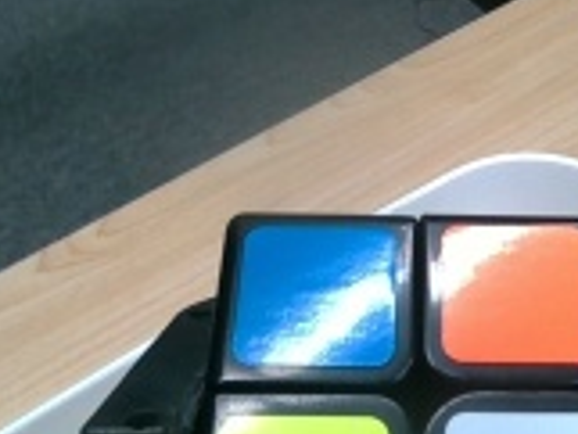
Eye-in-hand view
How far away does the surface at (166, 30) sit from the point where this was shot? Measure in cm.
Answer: Approximately 143 centimeters.
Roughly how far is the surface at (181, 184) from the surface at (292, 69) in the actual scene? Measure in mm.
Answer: Approximately 1013 millimeters.
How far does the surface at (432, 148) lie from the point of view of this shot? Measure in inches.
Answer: Approximately 15 inches.
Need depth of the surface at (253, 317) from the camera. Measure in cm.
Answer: Approximately 8 centimeters.
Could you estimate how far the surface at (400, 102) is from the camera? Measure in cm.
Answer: Approximately 41 centimeters.
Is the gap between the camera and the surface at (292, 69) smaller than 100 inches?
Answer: Yes.
